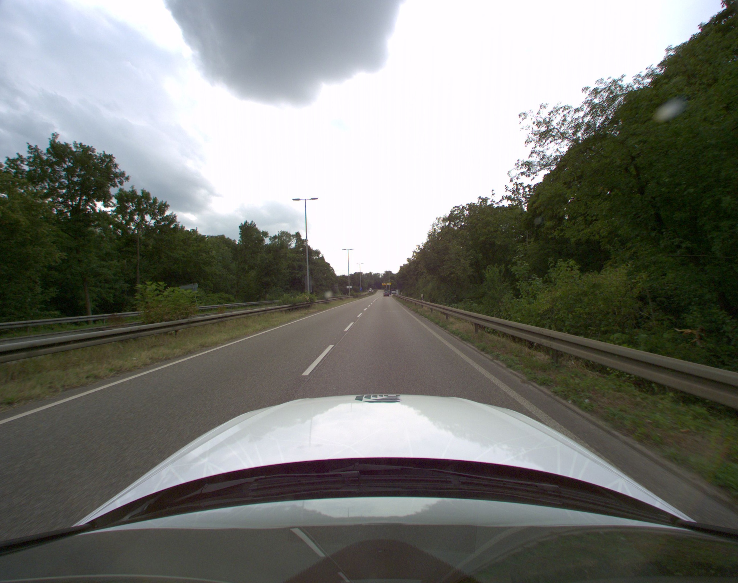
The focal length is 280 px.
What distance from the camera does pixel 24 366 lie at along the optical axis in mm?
4921

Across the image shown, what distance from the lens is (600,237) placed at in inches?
298

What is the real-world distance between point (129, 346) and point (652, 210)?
13474 mm

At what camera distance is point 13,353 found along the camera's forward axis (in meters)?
4.83

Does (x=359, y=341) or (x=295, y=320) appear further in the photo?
(x=295, y=320)

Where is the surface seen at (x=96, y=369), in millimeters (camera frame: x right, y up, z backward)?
(-5399, -1527, -5359)

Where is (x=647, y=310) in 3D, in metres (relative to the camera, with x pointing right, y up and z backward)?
(7.95, -0.60, -8.03)

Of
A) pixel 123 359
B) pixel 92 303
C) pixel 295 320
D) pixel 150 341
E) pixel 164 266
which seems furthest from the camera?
pixel 164 266

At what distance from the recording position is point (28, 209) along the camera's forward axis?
651 inches

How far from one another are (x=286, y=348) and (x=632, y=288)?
9.94 meters

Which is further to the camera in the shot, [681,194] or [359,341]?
[359,341]

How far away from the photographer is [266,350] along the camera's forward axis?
7487mm

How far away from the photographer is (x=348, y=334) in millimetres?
10110

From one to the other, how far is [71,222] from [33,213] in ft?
30.7

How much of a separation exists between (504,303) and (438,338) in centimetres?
611

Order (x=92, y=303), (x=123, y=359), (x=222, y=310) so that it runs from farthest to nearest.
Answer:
(x=92, y=303), (x=222, y=310), (x=123, y=359)

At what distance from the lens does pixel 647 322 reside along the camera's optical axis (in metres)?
7.24

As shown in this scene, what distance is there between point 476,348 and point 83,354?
8.81 meters

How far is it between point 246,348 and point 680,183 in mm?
10142

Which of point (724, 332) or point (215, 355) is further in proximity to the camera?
point (215, 355)

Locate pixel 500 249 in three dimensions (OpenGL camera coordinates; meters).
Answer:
(13.00, 4.11, -28.36)

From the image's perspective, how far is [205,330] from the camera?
984 cm

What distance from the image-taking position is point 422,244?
91.3 feet
